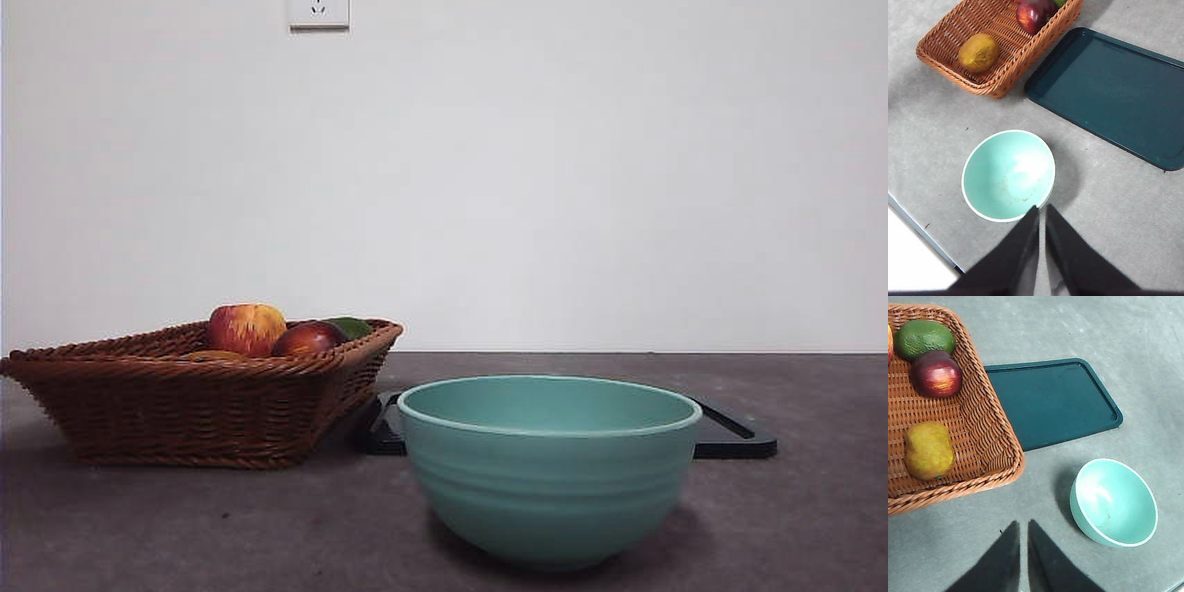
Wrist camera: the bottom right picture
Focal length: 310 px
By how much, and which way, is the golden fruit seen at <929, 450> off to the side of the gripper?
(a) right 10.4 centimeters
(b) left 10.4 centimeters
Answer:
b
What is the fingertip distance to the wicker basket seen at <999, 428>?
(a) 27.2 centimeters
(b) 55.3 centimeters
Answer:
a
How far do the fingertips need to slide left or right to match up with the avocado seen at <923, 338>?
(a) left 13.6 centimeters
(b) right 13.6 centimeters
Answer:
a
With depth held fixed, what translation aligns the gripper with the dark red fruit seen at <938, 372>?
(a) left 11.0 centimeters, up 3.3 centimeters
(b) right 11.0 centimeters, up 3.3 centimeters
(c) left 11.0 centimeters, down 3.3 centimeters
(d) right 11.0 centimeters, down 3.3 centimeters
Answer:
a
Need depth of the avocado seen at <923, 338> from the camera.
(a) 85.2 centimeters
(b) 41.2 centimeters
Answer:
b
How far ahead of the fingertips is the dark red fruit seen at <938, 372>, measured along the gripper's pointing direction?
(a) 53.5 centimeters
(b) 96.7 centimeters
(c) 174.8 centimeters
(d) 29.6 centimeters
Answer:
d
